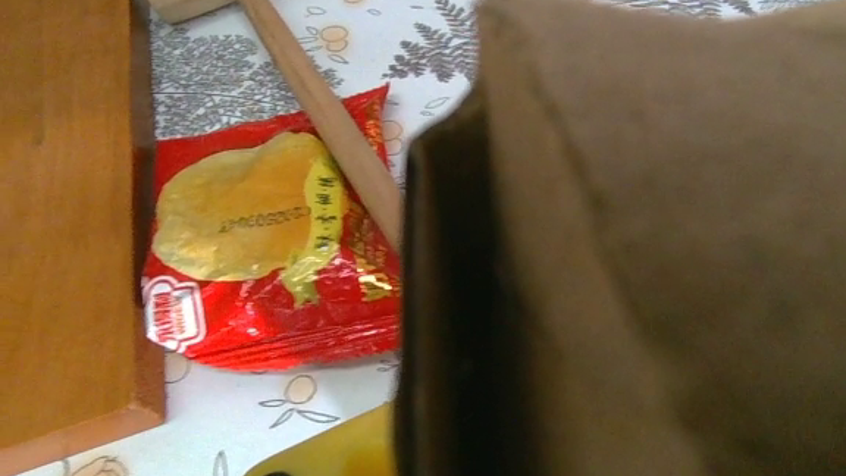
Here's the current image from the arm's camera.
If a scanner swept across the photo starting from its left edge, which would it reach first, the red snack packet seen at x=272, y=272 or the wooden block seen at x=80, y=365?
the wooden block
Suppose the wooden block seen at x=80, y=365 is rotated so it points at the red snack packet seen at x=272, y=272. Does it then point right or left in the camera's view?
right
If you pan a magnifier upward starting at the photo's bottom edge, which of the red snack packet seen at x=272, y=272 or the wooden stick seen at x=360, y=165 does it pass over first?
the red snack packet
